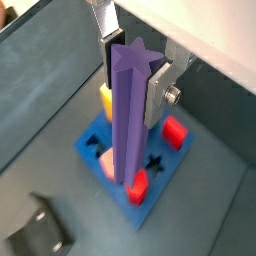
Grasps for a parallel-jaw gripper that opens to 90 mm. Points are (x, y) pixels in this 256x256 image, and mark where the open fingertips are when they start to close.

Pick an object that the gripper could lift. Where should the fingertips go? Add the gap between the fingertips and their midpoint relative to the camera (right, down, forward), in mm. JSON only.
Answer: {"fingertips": [[159, 120], [187, 150]], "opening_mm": 88, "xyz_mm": [119, 13, 386]}

